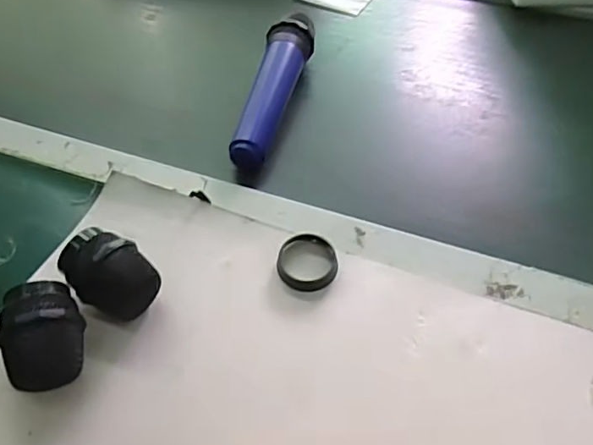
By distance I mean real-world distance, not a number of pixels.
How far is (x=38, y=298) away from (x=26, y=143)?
21.1cm

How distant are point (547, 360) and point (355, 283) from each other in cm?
13.0

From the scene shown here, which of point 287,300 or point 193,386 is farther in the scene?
point 287,300

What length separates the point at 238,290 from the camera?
1.206ft

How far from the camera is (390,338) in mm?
343

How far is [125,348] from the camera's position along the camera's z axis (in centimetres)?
34.8

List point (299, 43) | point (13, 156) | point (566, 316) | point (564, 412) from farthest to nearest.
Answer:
point (299, 43)
point (13, 156)
point (566, 316)
point (564, 412)

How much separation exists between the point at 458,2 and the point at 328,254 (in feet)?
1.454

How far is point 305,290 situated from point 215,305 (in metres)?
0.063

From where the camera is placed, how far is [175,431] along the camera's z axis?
0.311 meters

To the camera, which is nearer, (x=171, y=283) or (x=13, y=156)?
(x=171, y=283)

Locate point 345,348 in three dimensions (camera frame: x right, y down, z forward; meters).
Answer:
(0.031, 0.080, 0.337)

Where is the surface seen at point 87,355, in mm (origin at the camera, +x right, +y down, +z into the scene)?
(-136, 87, 345)

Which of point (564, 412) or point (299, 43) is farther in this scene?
point (299, 43)

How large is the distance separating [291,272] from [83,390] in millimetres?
153

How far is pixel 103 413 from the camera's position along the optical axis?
1.050 feet

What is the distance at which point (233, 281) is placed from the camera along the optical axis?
0.373 meters

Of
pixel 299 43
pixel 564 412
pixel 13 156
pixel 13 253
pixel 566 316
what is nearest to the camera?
pixel 564 412

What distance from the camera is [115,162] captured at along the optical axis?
0.463 meters

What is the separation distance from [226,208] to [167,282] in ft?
0.264

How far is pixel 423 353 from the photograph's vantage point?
33.8 centimetres

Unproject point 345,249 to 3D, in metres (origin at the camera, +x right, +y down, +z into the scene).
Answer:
(0.037, 0.021, 0.399)

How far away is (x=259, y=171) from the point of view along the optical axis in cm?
46.2
